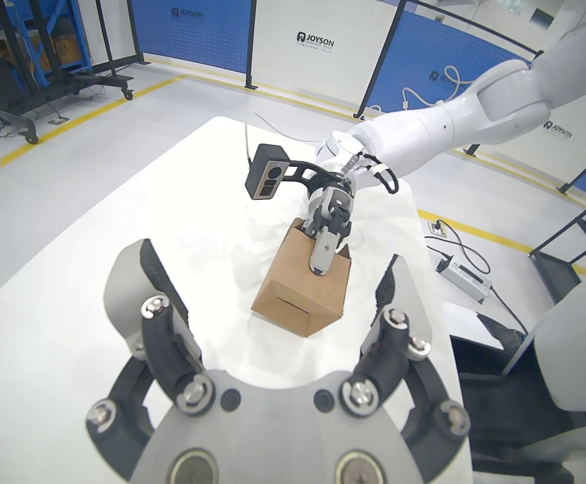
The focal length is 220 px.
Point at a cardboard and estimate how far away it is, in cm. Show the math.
Pixel: (302, 301)
Edges: (272, 263), (344, 299)
Size in pixels = sqrt((344 - 272)^2 + (299 - 263)^2) = 80 px
Actual size: about 8.3 cm
Depth = focal length * actual size / size in pixels = 220 * 8.3 / 80 = 22.8 cm
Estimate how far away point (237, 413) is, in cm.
5.4
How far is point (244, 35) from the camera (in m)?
2.371
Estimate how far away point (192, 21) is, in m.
2.364
